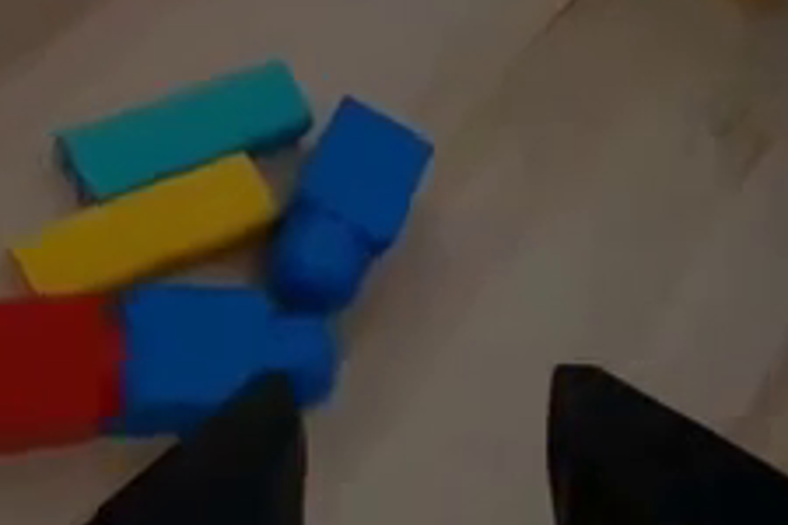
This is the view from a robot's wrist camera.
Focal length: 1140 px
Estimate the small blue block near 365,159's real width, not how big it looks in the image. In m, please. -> My estimate is 0.033 m.
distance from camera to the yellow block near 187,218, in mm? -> It's roughly 323 mm from the lens.
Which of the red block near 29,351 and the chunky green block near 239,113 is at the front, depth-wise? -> Should be the red block.
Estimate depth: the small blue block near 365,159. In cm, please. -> 33.0 cm or so.
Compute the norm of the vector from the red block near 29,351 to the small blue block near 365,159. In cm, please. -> About 11.0 cm.
